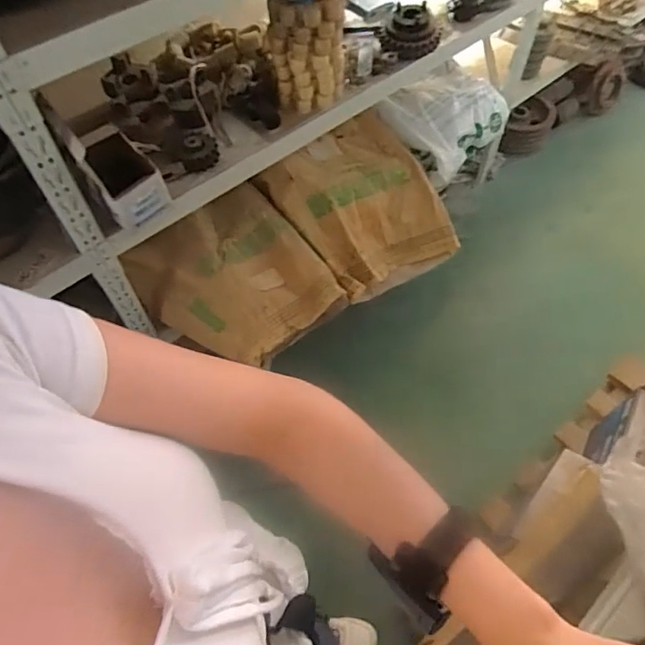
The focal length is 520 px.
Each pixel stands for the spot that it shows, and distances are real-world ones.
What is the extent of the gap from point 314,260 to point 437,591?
98.6 cm

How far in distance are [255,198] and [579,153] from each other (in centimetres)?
147.3

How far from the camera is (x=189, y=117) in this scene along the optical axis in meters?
1.097

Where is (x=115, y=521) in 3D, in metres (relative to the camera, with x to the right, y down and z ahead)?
(-0.091, 0.087, 0.226)

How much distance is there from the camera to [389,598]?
125.7 centimetres

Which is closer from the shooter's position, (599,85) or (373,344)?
(373,344)

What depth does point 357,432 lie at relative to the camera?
0.369 m

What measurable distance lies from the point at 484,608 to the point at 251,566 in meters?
0.147

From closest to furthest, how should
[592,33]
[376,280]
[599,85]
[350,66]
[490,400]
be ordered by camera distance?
[350,66]
[376,280]
[490,400]
[592,33]
[599,85]

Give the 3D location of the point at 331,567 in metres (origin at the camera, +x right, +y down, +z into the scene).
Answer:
(0.022, 0.620, 1.311)

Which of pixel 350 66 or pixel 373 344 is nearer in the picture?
pixel 350 66

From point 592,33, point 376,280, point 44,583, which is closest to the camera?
point 44,583

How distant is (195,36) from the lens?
1.186 metres

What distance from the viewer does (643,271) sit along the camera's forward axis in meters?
1.792

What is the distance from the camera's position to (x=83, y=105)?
1.123m

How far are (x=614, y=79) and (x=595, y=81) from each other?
83mm

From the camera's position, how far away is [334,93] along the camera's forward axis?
1.143 metres

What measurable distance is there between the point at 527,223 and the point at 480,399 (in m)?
0.718

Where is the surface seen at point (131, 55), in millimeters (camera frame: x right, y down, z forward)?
(-423, -592, 1148)

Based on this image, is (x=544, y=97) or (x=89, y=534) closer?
(x=89, y=534)

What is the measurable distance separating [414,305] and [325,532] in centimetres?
88.8

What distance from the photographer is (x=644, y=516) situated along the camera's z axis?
26.37 inches

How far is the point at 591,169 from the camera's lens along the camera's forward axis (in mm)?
2020
